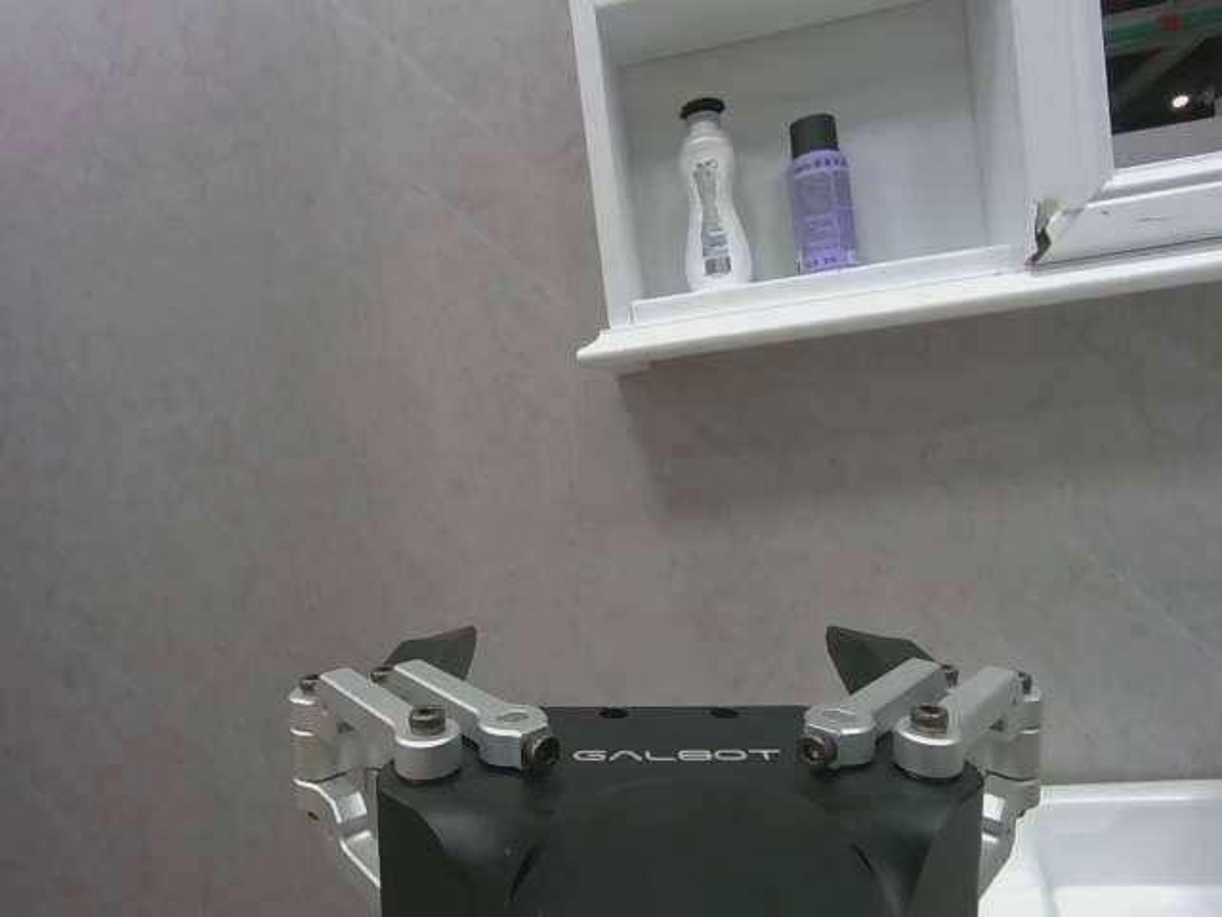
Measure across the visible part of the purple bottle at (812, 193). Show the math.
True span ≈ 4.2 cm
Edge pixels: (790, 195), (849, 190)
Apparent span = sqrt((849 - 790)^2 + (195 - 190)^2) = 59 px
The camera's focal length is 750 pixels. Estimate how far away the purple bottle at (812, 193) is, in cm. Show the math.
Distance from the camera = focal length * true span / apparent span = 750 * 4.2 / 59 = 53.4 cm
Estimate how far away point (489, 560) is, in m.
0.682
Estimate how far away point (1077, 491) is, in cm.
57.7
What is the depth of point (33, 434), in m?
0.777
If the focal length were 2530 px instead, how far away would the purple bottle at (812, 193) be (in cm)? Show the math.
Distance from the camera = focal length * true span / apparent span = 2530 * 4.2 / 59 = 180.1 cm
